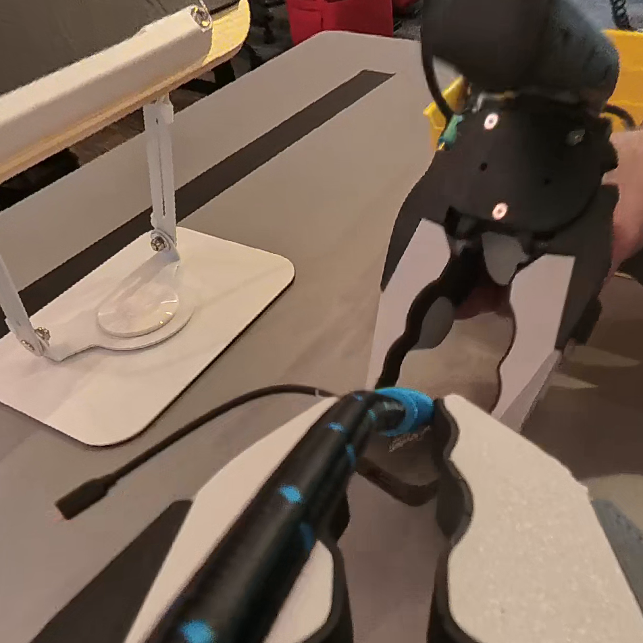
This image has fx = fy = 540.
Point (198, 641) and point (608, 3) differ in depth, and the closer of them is point (198, 641).
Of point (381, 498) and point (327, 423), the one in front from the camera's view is point (327, 423).
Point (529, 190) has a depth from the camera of 9.9 inches.
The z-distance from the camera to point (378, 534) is 11.4 inches.
